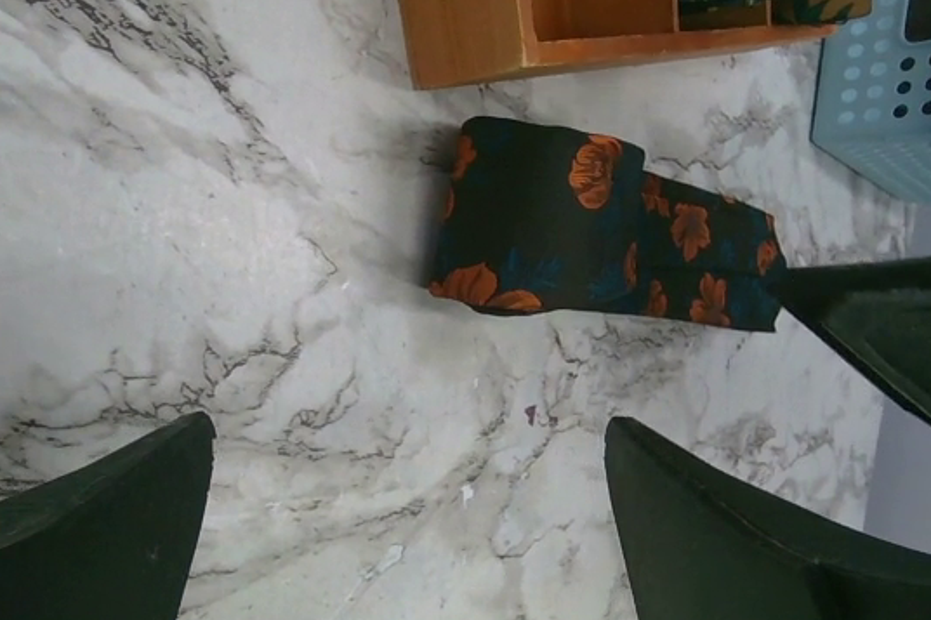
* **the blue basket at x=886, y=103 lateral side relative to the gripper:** right
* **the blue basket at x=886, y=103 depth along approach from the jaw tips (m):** 0.318
